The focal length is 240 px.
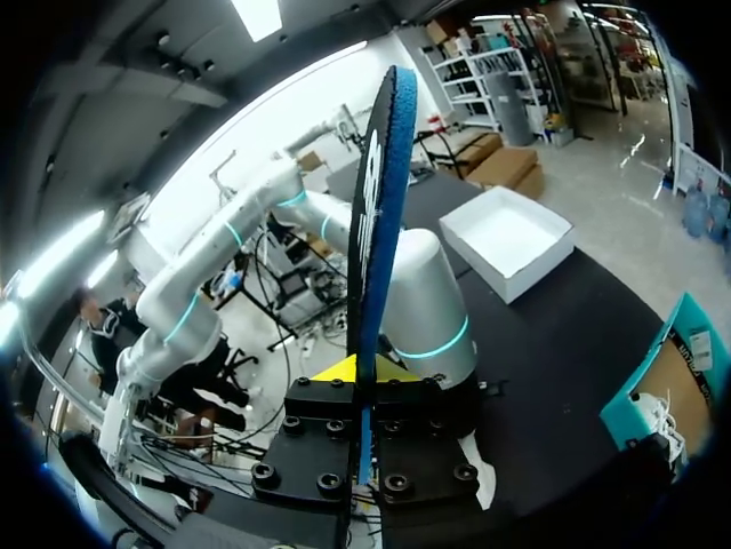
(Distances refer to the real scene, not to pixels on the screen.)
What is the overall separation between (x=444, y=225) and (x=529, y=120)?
3317 millimetres

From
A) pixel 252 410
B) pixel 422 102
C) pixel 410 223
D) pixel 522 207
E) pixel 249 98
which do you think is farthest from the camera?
pixel 422 102

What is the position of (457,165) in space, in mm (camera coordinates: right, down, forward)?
(900, -1043, 2150)

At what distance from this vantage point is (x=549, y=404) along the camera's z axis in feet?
1.11

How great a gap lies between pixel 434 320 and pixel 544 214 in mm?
650

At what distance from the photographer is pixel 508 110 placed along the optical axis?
2.33 meters

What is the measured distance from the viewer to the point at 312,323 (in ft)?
7.09

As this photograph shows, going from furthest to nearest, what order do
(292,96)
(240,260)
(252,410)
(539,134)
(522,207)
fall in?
1. (292,96)
2. (539,134)
3. (240,260)
4. (252,410)
5. (522,207)

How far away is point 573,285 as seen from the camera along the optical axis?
47.2 centimetres

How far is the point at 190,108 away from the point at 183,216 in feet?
7.54

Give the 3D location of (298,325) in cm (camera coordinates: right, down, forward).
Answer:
(-64.2, 51.9, 215.9)

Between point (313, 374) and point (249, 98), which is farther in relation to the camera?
point (249, 98)

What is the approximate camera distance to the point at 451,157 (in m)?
2.13

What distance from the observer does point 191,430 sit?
77.2 centimetres

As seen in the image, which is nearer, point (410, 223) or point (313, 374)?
point (410, 223)

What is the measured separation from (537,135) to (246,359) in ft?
15.43

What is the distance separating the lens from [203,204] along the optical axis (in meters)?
4.04

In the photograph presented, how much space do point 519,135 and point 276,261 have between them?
11.479ft

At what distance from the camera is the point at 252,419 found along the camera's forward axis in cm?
163.7

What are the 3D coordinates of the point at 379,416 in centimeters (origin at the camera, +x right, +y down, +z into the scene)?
(0.4, 5.2, 7.5)

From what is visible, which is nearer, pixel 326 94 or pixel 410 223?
pixel 410 223

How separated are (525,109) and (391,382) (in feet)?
12.93

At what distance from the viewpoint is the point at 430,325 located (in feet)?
0.76
